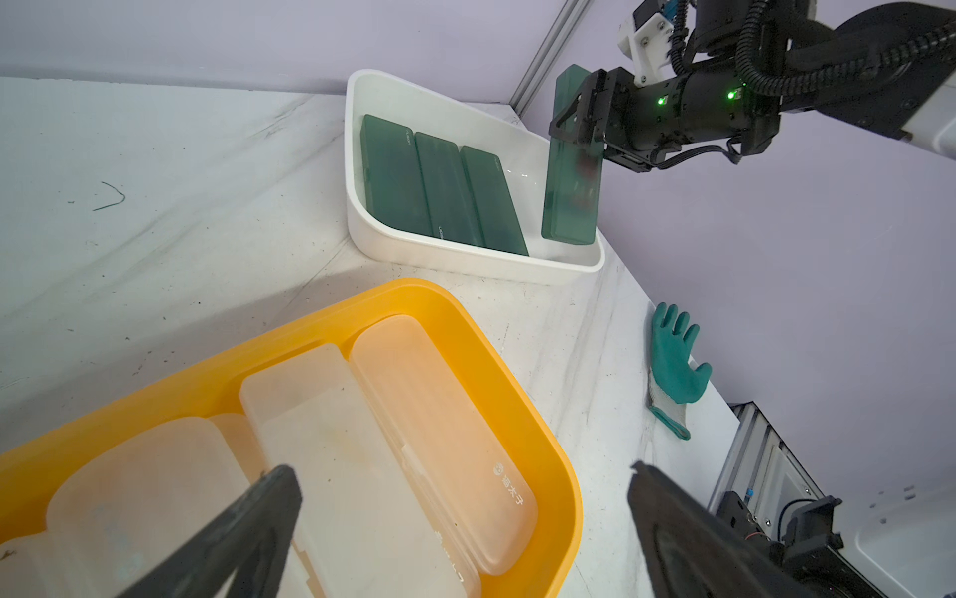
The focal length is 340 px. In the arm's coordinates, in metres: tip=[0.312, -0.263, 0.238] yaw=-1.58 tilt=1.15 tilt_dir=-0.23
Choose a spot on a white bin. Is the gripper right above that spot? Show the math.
White bin: pixel (465, 265)
Going straight down, the gripper lands at: (355, 524)
Offset right in the image ≈ 0.082 m
Offset up in the image ≈ 0.245 m
Image right, in the arm's axes = (cos(yaw), sin(yaw)) = (cos(-1.58), sin(-1.58)) = (-0.009, -1.000)
Image up, in the arm's axes = (-sin(yaw), cos(yaw)) = (1.000, -0.009)
Move = offset right * image right + offset up * image up = 0.082 * (-0.009, -1.000) + 0.245 * (1.000, -0.009) = (0.244, -0.084) m
Goal = tip + move = (0.312, -0.263) + (0.244, -0.084) = (0.556, -0.347) m
Distance to move = sqrt(0.244^2 + (-0.084)^2) = 0.258 m
Lined up (within 0.02 m)? 0.258 >= 0.02, so no
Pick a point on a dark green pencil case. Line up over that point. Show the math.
Dark green pencil case: pixel (572, 201)
Going straight down, the gripper lands at: (355, 524)
Offset right in the image ≈ 0.185 m
Offset up in the image ≈ 0.315 m
Image right, in the arm's axes = (cos(yaw), sin(yaw)) = (cos(-1.58), sin(-1.58)) = (-0.009, -1.000)
Image up, in the arm's axes = (-sin(yaw), cos(yaw)) = (1.000, -0.009)
Move = offset right * image right + offset up * image up = 0.185 * (-0.009, -1.000) + 0.315 * (1.000, -0.009) = (0.313, -0.188) m
Goal = tip + move = (0.312, -0.263) + (0.313, -0.188) = (0.625, -0.451) m
Distance to move = sqrt(0.313^2 + (-0.188)^2) = 0.365 m
Lined up before the move (within 0.02 m)? 0.365 >= 0.02, so no
